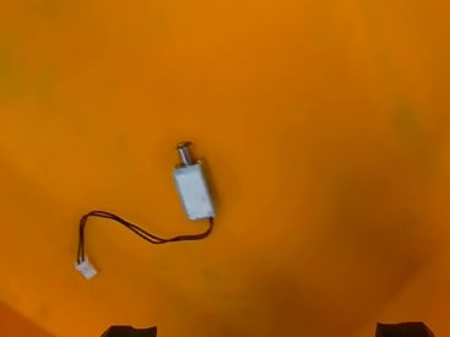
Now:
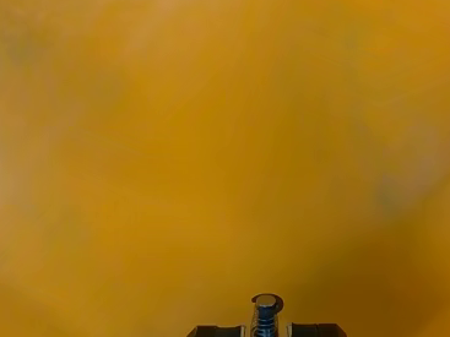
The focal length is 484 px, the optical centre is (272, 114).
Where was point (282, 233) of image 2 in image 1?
[314, 158]
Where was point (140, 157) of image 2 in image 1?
[185, 86]
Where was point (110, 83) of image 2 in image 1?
[159, 17]
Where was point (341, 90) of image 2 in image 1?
[367, 21]
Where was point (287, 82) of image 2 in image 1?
[318, 14]
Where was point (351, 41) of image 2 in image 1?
out of view
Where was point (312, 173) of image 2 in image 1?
[341, 100]
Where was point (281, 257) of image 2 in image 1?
[313, 182]
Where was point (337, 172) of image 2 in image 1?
[365, 99]
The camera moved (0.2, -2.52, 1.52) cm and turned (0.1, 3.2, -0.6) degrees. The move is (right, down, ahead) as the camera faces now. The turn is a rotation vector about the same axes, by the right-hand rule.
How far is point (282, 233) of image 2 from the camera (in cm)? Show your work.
Same point in image 1: (314, 158)
Lens distortion: small
With the camera's turn undone = (314, 158) rotated by (-0.1, -3.2, 0.6) degrees = (286, 159)
Parallax in y = 159 - 233 = -74 px
Pixels from centre = 159 - 114 = 45 px
Depth = (focal length * move down - pixels from centre * move ahead) / parallax = (484 * (-2.52) - 45 * 1.52) / (-74) = (-1219.68 - 68.4) / (-74) = -1288.08 / (-74) = 17.4 cm
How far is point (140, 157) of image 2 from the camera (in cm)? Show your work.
Same point in image 1: (185, 86)
Lens distortion: small
With the camera's turn undone = (185, 86) rotated by (-0.1, -3.2, 0.6) degrees = (157, 85)
Parallax in y = 85 - 157 = -72 px
Pixels from centre = 85 - 114 = -29 px
Depth = (focal length * move down - pixels from centre * move ahead) / parallax = (484 * (-2.52) - (-29) * 1.52) / (-72) = (-1219.68 - (-44.08)) / (-72) = -1175.6 / (-72) = 16.3 cm
